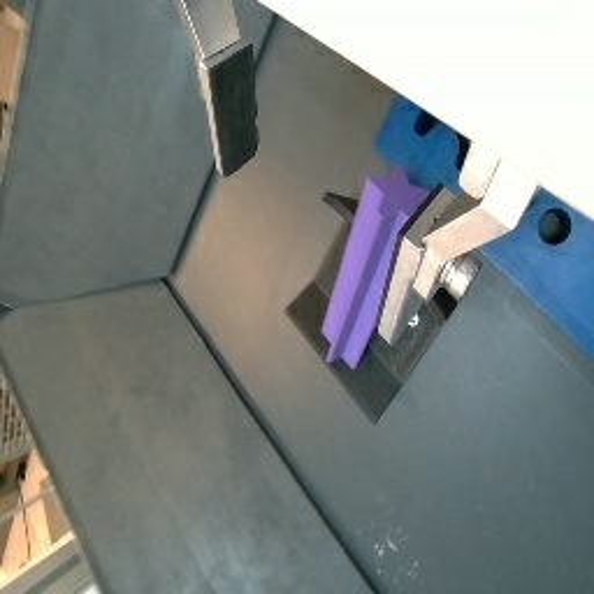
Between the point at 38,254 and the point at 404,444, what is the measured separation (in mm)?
469

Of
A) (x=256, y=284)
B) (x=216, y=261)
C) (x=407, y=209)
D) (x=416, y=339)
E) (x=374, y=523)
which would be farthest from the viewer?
(x=216, y=261)

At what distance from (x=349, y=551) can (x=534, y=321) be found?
0.842ft

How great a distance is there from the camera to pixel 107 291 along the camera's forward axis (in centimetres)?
49.4

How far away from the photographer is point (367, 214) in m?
0.248

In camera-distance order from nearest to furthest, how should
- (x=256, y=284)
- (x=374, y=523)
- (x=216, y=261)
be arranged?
(x=374, y=523)
(x=256, y=284)
(x=216, y=261)

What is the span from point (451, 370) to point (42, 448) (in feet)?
1.490

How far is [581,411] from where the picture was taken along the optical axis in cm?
28.1

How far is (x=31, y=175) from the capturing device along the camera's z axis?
0.415 metres

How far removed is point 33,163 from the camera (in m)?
0.411

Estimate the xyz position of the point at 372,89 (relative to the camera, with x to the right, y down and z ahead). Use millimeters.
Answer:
(78, -148, 341)

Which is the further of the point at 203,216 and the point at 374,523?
the point at 203,216

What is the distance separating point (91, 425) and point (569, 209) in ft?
1.601

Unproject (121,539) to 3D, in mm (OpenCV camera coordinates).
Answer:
(-182, 196, 387)

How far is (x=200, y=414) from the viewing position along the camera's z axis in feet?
1.425

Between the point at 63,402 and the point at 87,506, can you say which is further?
the point at 63,402

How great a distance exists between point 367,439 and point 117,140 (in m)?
0.373

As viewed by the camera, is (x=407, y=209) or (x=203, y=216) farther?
(x=203, y=216)

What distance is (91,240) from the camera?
0.458 meters

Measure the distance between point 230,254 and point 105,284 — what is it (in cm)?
18.5

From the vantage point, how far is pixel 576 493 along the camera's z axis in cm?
28.7

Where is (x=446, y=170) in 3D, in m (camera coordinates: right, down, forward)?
(0.117, -0.071, 0.270)

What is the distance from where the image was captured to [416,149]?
0.280 metres
